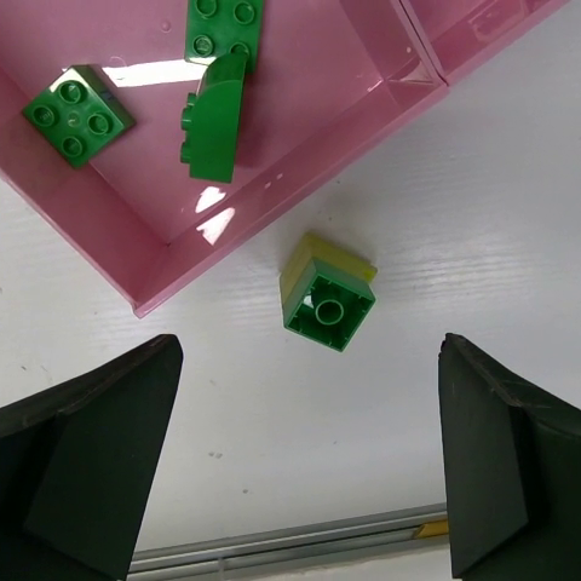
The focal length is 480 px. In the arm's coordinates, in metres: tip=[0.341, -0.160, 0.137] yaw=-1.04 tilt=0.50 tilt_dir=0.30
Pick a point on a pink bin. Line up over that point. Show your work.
Pink bin: at (350, 69)
Spot straight below the gripper: (273, 239)
Gap right in the picture ≈ 0.039 m
Gap up in the picture ≈ 0.085 m
Picture right, in the arm's axes = (cos(yaw), sin(yaw)) = (cos(-1.04), sin(-1.04)) = (0.506, -0.862)
Picture up, in the arm's axes = (-sin(yaw), cos(yaw)) = (0.862, 0.506)
Move = gap right × picture right + gap up × picture up = 0.039 × (0.506, -0.862) + 0.085 × (0.862, 0.506) = (0.093, 0.009) m
Target = tip + move = (0.341, -0.160) + (0.093, 0.009) = (0.434, -0.151) m
Distance to move = √(0.093² + 0.009²) = 0.093 m
Lined up before the move (within 0.02 m)? 0.093 ≥ 0.02, so no
